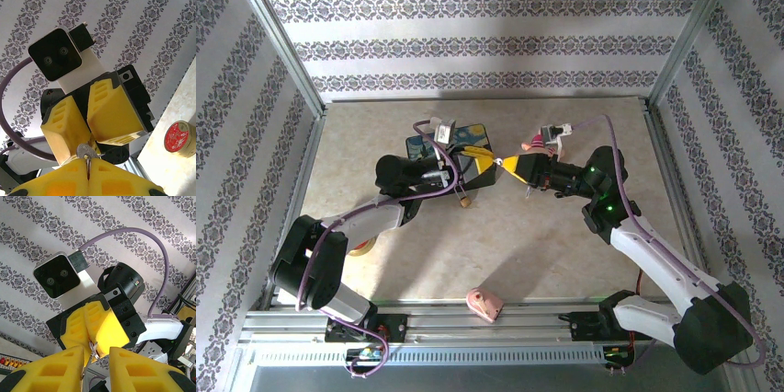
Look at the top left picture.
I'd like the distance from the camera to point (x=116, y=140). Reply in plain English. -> It's 12.7cm away.
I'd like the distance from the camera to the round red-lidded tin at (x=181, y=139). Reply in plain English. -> It's 51.3cm away.
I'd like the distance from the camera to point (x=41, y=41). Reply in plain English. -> It's 17.7cm away.
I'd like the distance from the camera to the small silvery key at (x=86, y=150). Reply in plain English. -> It's 9.9cm away.
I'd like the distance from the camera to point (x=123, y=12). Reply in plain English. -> It's 71.5cm away.
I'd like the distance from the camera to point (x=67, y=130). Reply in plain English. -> It's 11.8cm away.
